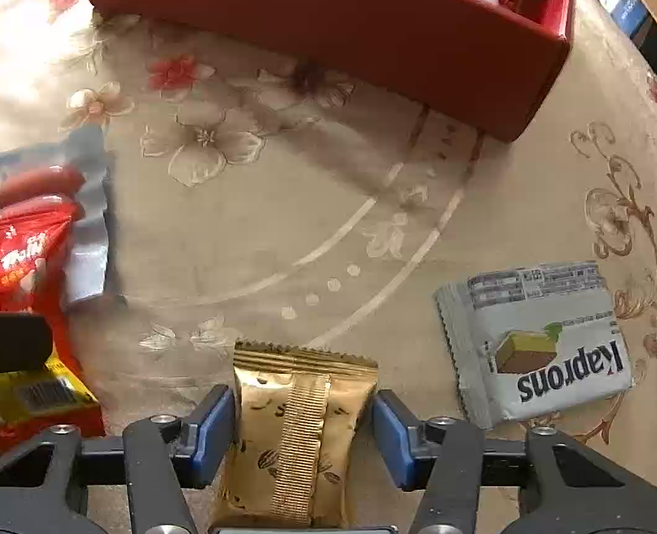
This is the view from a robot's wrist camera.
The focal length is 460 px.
How much more distant than the point at (574, 399) is the point at (547, 199) in cm? Round it. Tell me briefly.
Answer: Roughly 5 centimeters farther from the camera.
